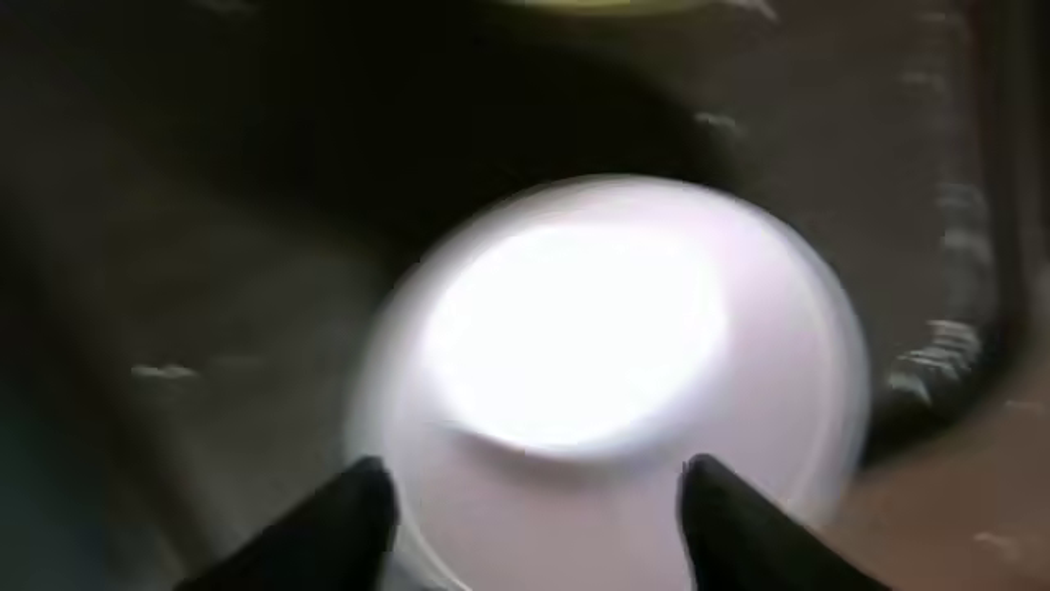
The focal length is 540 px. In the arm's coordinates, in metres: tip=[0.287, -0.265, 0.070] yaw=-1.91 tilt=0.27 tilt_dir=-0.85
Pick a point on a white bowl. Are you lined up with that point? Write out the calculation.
White bowl: at (573, 329)
Going straight down, the gripper lands at: (497, 358)
Offset right in the image ~ 0.022 m
Offset up in the image ~ 0.009 m
Image right, in the arm's axes = (cos(yaw), sin(yaw)) = (cos(-1.91), sin(-1.91)) = (-0.333, -0.943)
Image up, in the arm's axes = (-sin(yaw), cos(yaw)) = (0.943, -0.333)
Move = offset right * image right + offset up * image up = 0.022 * (-0.333, -0.943) + 0.009 * (0.943, -0.333) = (0.001, -0.024) m
Goal = tip + move = (0.287, -0.265) + (0.001, -0.024) = (0.288, -0.289) m
Length of the move = sqrt(0.001**2 + (-0.024)**2) = 0.024 m
Lined up (within 0.02 m)? 0.024 >= 0.02, so no
